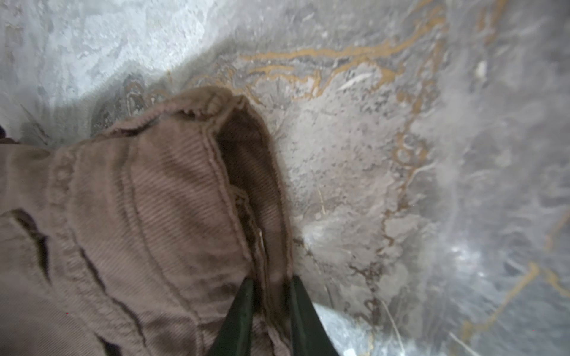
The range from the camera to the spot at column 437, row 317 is 7.2 centimeters.
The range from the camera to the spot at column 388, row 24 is 6.0 centimeters.
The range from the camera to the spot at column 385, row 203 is 7.1 centimeters.
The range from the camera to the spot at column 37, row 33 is 14.9 centimeters.
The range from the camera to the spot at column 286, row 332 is 8.5 centimeters.
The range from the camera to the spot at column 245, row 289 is 8.2 centimeters.
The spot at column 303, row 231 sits 8.8 centimeters from the camera.
